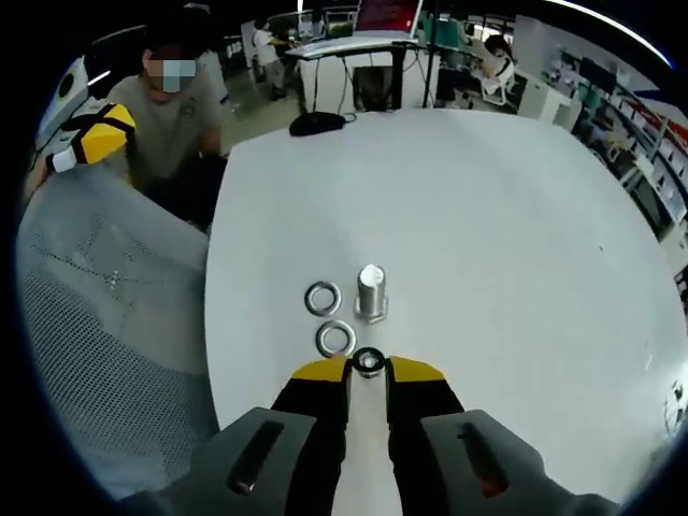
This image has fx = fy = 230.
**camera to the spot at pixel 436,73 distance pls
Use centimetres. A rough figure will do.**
147

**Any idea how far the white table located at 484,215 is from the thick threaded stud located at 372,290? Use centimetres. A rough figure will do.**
21

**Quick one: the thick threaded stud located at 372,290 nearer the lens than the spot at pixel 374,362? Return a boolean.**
false

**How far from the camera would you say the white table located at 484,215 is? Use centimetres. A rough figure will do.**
26

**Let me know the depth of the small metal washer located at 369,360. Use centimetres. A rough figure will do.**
12

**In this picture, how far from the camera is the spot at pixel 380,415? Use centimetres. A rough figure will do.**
15

